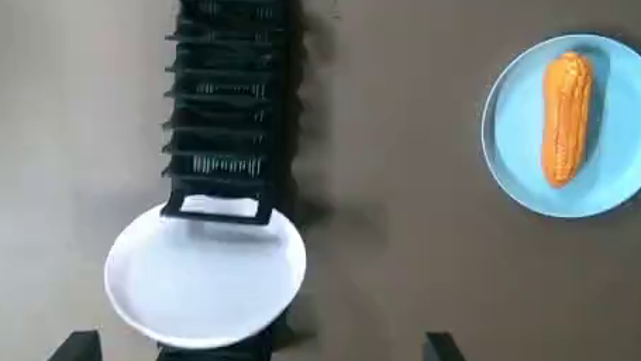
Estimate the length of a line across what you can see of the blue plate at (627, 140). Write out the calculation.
True size ≈ 18.3 cm
Edges: (512, 62), (638, 189)
Size in pixels = √((638 − 512)² + (189 − 62)²) = 179 px
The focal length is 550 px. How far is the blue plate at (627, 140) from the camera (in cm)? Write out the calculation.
Distance = focal length × true size ÷ size in pixels = 550 × 18.3 ÷ 179 = 56.2 cm
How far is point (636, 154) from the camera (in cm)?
55.6
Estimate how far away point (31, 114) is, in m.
0.593
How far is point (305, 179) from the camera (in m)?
0.585
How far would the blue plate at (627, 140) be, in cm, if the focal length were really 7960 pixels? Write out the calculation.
Distance = focal length × true size ÷ size in pixels = 7960 × 18.3 ÷ 179 = 813.8 cm
